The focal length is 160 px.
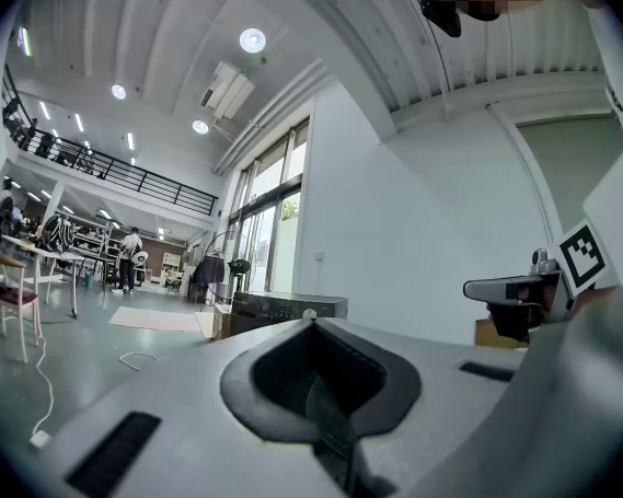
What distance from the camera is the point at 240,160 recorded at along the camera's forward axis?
4.686 meters

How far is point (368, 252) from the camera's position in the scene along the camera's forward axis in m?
1.392

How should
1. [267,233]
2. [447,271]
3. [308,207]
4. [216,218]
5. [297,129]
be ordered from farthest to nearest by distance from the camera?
[216,218] → [297,129] → [267,233] → [308,207] → [447,271]

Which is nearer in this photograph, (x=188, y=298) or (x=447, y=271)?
(x=447, y=271)

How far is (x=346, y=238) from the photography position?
61.69 inches

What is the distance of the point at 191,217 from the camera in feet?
15.460

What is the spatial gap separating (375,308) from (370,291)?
0.137 meters

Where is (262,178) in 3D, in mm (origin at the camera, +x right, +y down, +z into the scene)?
(-1287, -1821, 3993)

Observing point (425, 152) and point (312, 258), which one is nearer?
point (425, 152)

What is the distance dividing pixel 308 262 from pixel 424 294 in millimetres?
1169

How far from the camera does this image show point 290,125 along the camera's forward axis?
3.427 metres

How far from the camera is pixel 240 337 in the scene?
84mm

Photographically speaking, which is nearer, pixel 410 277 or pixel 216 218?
pixel 410 277

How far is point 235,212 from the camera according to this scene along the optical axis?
14.560ft

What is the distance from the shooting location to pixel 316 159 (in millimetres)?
2103

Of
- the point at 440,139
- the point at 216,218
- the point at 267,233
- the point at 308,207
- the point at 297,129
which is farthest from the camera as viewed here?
the point at 216,218

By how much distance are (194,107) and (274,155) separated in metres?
3.286

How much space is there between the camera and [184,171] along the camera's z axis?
455.8 centimetres

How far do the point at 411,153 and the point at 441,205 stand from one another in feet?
1.920

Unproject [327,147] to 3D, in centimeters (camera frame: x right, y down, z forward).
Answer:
(22.5, -137.9, 200.6)

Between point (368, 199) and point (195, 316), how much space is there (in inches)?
137.76

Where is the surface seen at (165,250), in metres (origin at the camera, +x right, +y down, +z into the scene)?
(-6.107, 0.131, 5.643)

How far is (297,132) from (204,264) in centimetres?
394.1
